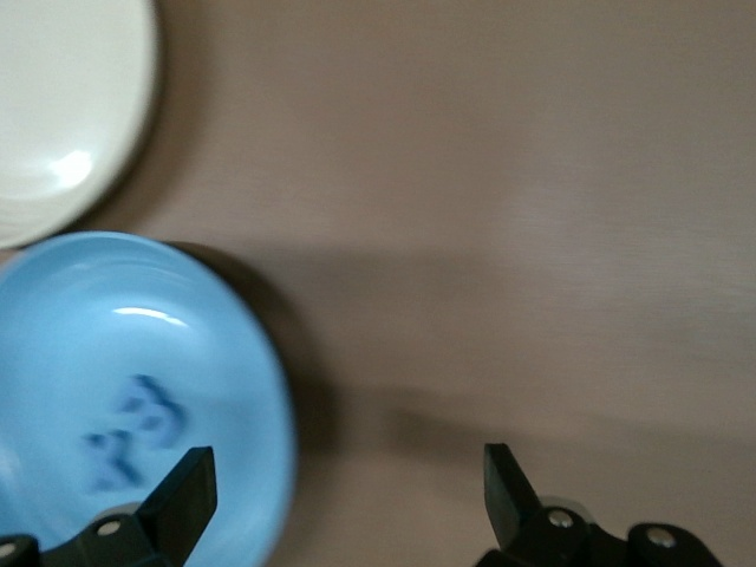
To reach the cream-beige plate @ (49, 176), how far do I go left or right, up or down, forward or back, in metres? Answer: left: 0.178, then up: 0.110, then forward: 0.111
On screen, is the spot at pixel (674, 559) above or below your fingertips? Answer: below
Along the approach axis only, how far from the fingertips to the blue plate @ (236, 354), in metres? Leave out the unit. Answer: 0.067
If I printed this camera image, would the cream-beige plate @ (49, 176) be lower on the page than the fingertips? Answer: no
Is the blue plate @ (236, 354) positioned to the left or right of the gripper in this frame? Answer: left
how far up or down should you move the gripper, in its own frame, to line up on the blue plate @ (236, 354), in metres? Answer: up: 0.017
